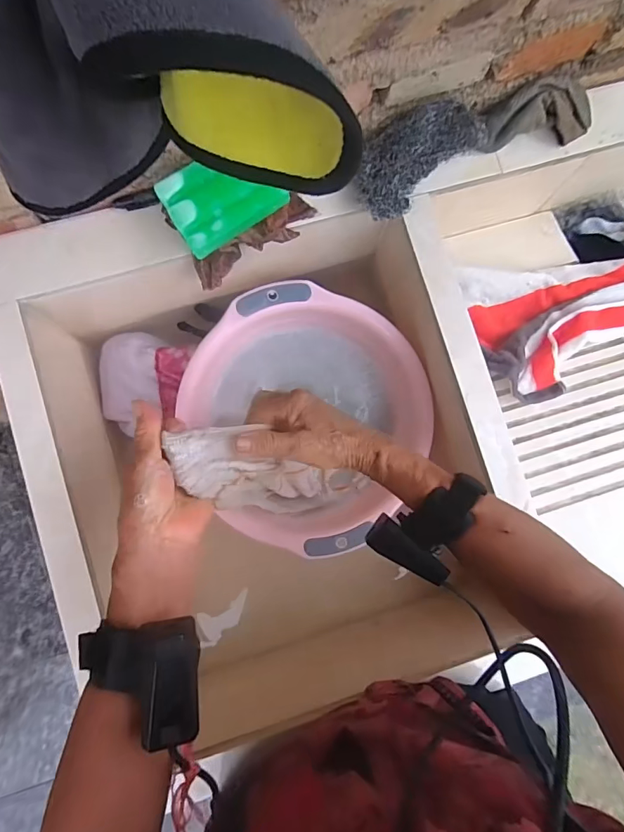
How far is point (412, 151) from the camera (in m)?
0.43
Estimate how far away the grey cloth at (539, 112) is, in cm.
47.1
